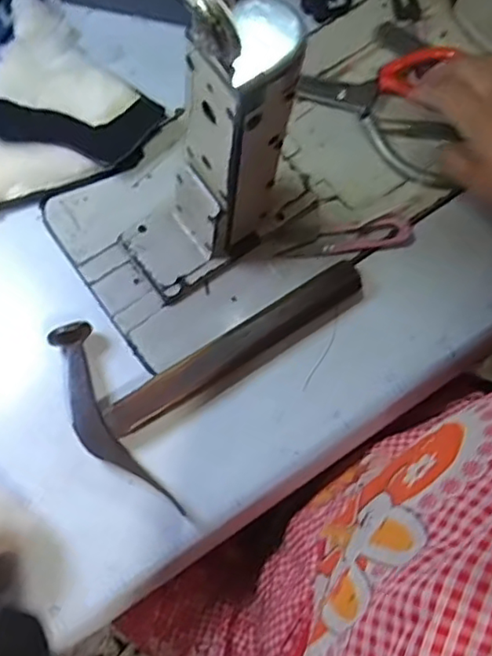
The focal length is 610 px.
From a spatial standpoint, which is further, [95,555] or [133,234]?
[133,234]

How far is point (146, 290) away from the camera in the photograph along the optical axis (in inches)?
18.29

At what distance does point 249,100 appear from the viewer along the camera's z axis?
1.067 feet

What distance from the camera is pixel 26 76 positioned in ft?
1.575

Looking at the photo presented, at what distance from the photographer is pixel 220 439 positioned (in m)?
0.439

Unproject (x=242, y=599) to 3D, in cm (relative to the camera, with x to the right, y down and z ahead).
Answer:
(-0.5, 23.0, 48.8)

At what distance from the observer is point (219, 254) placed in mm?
467

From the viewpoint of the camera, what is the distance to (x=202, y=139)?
0.383 m

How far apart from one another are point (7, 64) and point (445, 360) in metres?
0.396

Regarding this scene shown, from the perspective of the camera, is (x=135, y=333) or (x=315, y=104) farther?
(x=315, y=104)

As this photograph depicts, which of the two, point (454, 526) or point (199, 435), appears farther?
point (199, 435)

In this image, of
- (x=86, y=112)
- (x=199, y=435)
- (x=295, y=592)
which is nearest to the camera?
(x=295, y=592)

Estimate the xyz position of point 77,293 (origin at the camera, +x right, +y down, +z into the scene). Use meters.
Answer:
(-0.131, -0.023, 0.468)

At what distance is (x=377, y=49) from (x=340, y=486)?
355 millimetres

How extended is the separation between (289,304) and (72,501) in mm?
213

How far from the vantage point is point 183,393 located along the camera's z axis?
0.439 m

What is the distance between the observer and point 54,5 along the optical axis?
52.4cm

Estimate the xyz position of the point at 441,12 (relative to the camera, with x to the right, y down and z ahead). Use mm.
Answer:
(155, -250, 559)

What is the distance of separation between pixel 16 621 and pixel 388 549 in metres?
0.181

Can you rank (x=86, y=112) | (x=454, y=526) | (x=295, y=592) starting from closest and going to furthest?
(x=454, y=526), (x=295, y=592), (x=86, y=112)

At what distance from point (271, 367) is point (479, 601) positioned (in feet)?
0.908

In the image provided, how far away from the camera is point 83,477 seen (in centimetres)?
43.0

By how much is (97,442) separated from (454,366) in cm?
27.3
